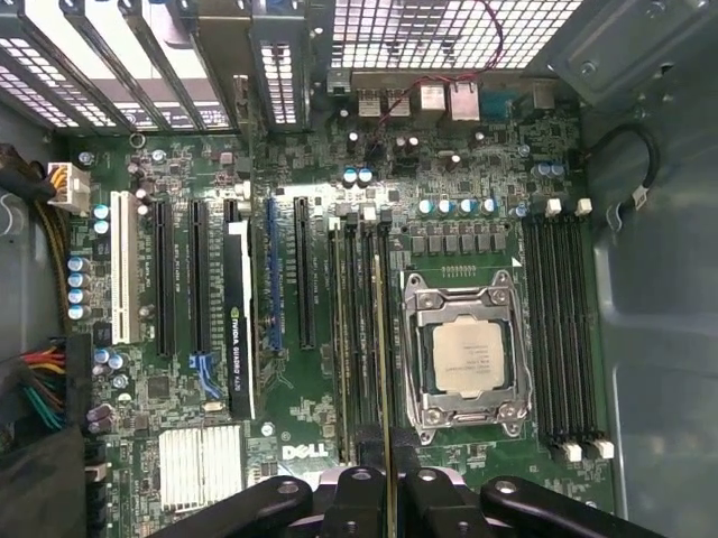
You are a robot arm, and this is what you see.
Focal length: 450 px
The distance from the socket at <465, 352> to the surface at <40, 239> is 24.8 cm.
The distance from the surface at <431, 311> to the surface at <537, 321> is 6.9 cm.
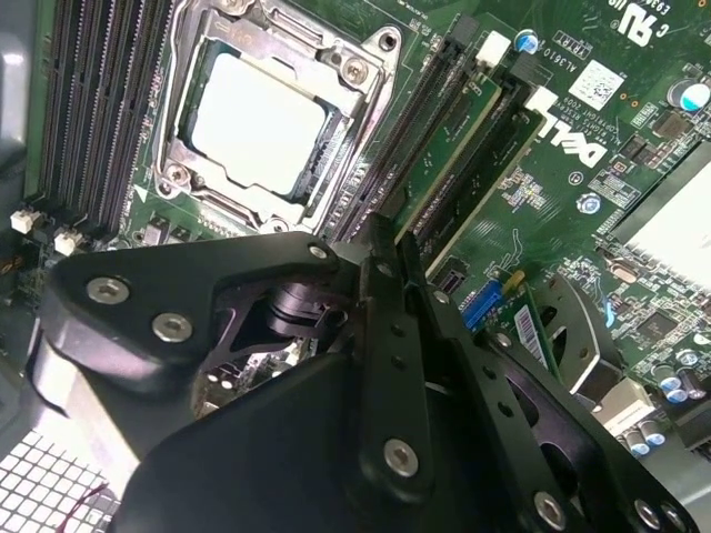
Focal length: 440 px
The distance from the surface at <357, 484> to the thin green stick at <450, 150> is 11.4 cm.
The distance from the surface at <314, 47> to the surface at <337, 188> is 5.1 cm.
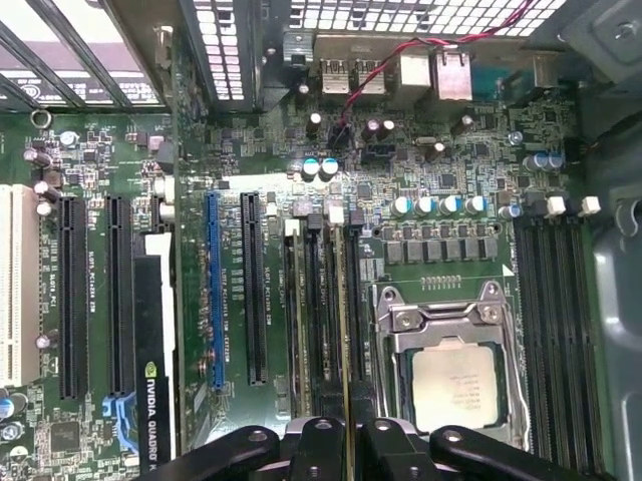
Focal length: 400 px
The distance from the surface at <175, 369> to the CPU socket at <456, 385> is 13.8 cm.
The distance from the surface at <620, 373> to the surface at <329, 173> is 18.5 cm.
